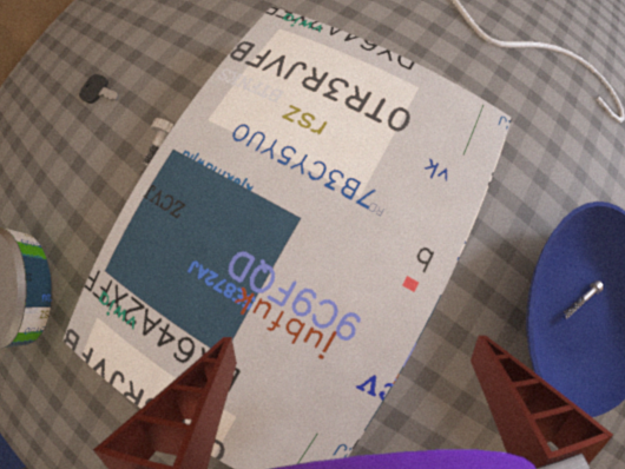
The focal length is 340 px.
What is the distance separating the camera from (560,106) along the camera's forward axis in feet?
0.654

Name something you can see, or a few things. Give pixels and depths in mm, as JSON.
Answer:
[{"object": "book", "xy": [293, 237], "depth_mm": 153}, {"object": "can", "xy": [8, 288], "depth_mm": 153}, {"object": "key", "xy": [97, 90], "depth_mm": 208}, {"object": "bolt", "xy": [162, 133], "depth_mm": 188}, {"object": "bowl", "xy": [607, 321], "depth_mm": 168}]

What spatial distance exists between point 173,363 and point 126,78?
0.208 metres

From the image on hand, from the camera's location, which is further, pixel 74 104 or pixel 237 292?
pixel 74 104

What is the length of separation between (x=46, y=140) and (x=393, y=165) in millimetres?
265

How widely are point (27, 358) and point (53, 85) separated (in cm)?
23.0

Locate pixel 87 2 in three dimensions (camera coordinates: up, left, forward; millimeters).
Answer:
(239, 235, 235)

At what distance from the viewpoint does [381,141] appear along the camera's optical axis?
6.27 inches

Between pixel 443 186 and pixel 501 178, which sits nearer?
pixel 443 186

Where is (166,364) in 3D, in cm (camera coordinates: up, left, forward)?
(-6.3, 7.1, 14.4)

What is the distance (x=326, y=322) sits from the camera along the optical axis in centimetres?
14.6

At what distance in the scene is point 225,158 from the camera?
0.525 ft

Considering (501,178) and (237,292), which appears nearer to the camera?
(237,292)

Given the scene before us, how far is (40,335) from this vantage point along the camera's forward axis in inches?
7.02

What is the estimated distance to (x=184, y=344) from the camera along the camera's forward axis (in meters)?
0.146

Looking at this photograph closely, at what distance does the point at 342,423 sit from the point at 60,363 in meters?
0.196

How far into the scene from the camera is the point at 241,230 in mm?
154

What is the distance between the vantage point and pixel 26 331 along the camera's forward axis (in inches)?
6.34
